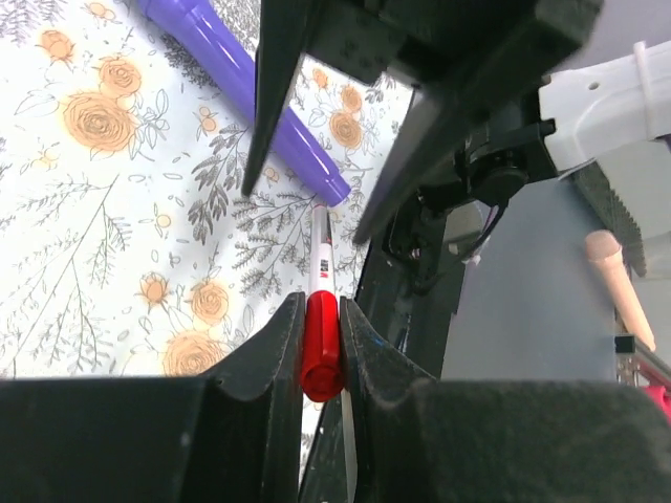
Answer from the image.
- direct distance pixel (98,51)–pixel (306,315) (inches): 11
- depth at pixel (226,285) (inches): 12
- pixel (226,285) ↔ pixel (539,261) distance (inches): 18
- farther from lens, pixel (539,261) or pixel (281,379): pixel (539,261)
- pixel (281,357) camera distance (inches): 4
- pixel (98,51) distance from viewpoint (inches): 11
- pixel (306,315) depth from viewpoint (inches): 5
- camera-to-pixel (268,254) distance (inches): 13
